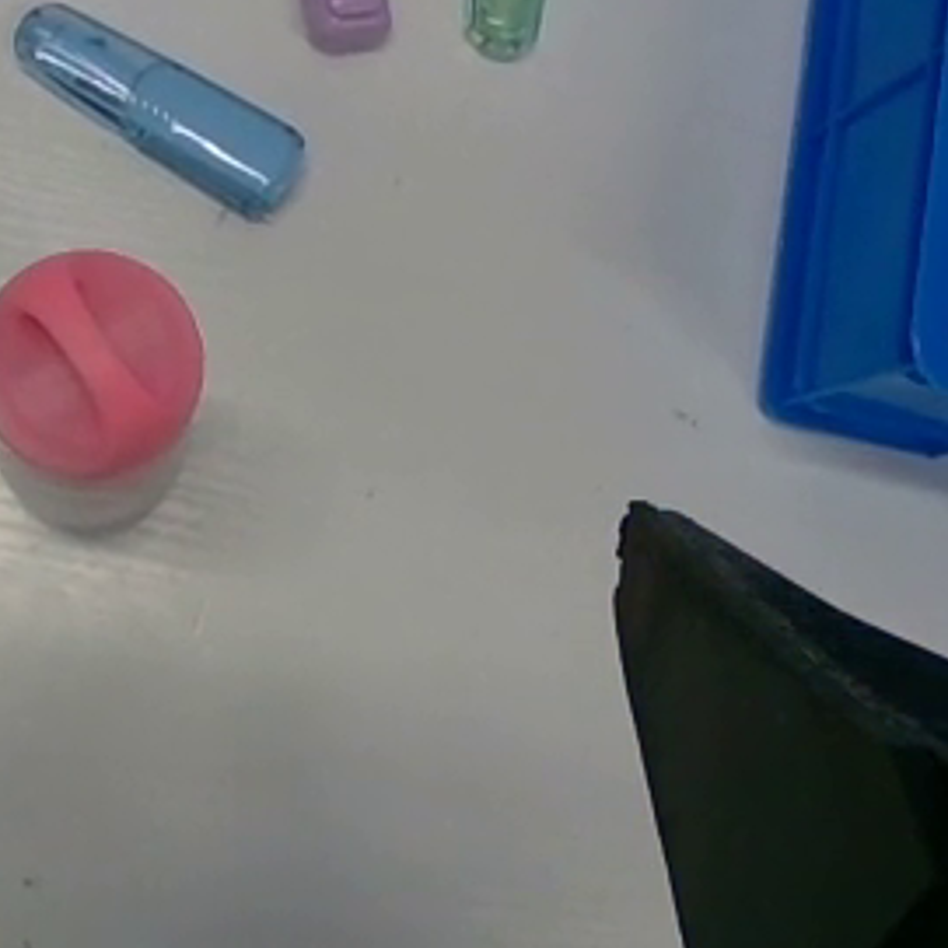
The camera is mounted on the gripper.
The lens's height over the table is 37 centimeters.
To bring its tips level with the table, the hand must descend 22 centimeters.
